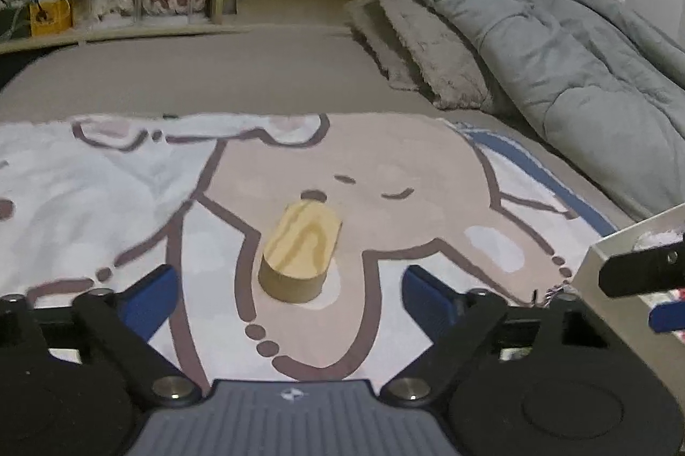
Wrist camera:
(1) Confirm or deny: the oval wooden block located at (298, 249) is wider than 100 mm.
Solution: No.
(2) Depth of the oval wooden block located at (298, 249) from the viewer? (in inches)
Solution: ~10 in.
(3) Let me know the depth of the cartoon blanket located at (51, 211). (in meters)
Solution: ~0.29 m.
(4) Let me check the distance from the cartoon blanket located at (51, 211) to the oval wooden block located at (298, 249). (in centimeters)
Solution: ~21 cm.
